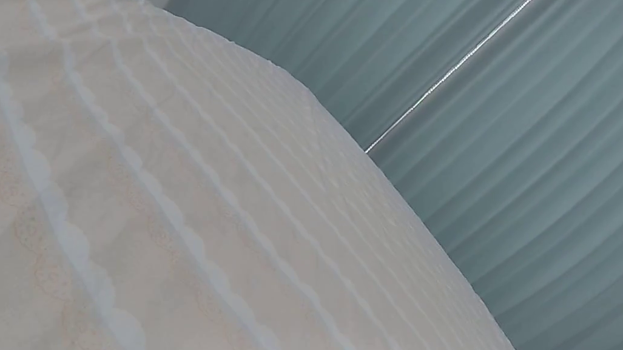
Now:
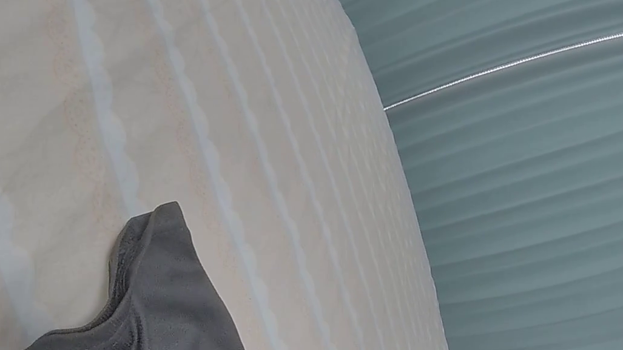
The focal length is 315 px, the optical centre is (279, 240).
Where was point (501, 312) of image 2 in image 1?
[557, 298]
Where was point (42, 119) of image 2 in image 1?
out of view
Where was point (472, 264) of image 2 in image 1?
[509, 264]
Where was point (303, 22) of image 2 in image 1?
[256, 95]
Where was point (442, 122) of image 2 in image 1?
[423, 142]
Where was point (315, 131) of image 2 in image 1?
[302, 189]
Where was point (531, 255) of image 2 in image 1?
[561, 230]
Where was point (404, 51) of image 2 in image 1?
[362, 93]
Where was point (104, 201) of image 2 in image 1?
[75, 318]
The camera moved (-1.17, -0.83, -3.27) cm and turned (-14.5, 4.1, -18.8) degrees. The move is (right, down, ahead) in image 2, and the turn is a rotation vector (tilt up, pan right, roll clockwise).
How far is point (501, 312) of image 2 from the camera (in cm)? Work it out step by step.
Match in image 1: (557, 298)
Lens distortion: too large to triangulate
Depth ≈ 132.8 cm
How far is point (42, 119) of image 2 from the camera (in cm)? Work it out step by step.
Match in image 1: out of view, so can't triangulate
Depth ≈ 13.3 cm
